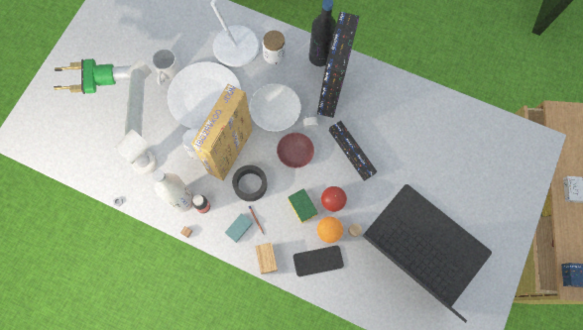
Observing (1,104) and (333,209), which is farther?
(1,104)

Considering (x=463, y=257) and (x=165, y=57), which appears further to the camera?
(x=165, y=57)

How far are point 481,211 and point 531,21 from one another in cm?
141.1

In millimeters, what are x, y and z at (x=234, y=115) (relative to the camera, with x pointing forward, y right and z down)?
(1268, -152, -132)

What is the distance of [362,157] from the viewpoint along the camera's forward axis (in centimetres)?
149.0

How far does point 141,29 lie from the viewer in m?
1.647

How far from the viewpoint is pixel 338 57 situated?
1.274 meters

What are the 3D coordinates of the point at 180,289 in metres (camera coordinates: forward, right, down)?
(2.023, -0.473, 0.534)

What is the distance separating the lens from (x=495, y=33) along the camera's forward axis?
7.880 ft

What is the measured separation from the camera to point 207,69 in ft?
5.225

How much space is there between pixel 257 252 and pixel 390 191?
1.490 ft

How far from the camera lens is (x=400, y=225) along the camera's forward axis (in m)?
1.456

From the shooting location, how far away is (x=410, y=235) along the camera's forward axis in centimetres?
144.7

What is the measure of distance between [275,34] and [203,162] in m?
0.487

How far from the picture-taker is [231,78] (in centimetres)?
158.1

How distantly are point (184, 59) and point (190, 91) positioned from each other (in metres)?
0.123
